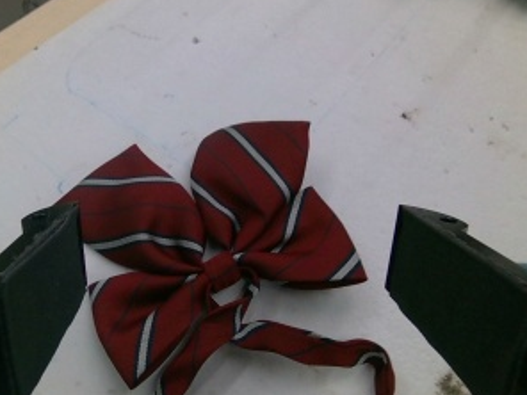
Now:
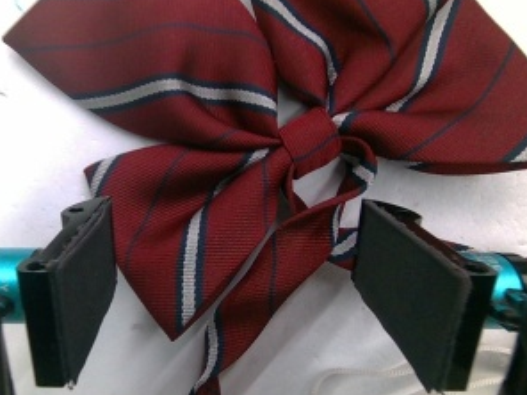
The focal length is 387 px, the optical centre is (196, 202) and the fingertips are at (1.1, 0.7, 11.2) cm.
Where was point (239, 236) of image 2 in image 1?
[175, 324]
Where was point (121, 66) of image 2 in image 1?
[116, 225]
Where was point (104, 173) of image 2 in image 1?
[100, 288]
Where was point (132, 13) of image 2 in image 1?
[124, 196]
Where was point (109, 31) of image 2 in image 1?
[111, 205]
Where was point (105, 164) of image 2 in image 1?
[101, 283]
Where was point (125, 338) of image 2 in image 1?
out of view
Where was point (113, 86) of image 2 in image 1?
[110, 236]
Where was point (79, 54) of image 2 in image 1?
[92, 218]
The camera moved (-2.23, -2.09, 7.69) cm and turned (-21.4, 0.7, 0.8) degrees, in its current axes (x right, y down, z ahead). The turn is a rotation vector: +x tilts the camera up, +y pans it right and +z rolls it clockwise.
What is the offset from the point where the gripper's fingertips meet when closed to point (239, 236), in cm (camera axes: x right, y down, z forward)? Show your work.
In image 1: (175, 324)
Lens distortion: small
Corrected for the turn = (175, 324) rotated by (21.4, -0.7, -0.8) degrees = (172, 176)
Shift in x = 172 - 239 = -67 px
Pixels from centre = 172 - 196 = -24 px
Depth = (focal length · move right - pixels from centre · move ahead) / shift = (387 · (-2.23) - (-24) · 7.69) / (-67) = (-863.01 - (-184.56)) / (-67) = -678.45 / (-67) = 10.1 cm
Right of the camera = (x - centre x) · depth / focal length = (239 - 196) · 10.1 / 387 = 1.1 cm
Down from the camera = (y - centre y) · depth / focal length = (236 - 202) · 10.1 / 387 = 0.9 cm
Offset = (right, down, depth) - fingertips = (1.1, 0.9, 10.1) - (1.1, 0.7, 11.2) = (0.0, 0.2, -1.1) cm
Between the fingers? yes
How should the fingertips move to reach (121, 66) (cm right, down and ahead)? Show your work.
In image 1: (116, 225)
Lens distortion: small
Corrected for the turn = (116, 225) rotated by (21.4, -0.7, -0.8) degrees = (106, 77)
Shift in x = 106 - 121 = -15 px
Pixels from centre = 106 - 196 = -90 px
Depth = (focal length · move right - pixels from centre · move ahead) / shift = (387 · (-2.23) - (-90) · 7.69) / (-15) = (-863.01 - (-692.1)) / (-15) = -170.91 / (-15) = 11.4 cm
Right of the camera = (x - centre x) · depth / focal length = (121 - 196) · 11.4 / 387 = -2.2 cm
Down from the camera = (y - centre y) · depth / focal length = (66 - 202) · 11.4 / 387 = -4.0 cm
Offset = (right, down, depth) - fingertips = (-2.2, -4.0, 11.4) - (1.1, 0.7, 11.2) = (-3.3, -4.7, 0.2) cm
Between the fingers? no
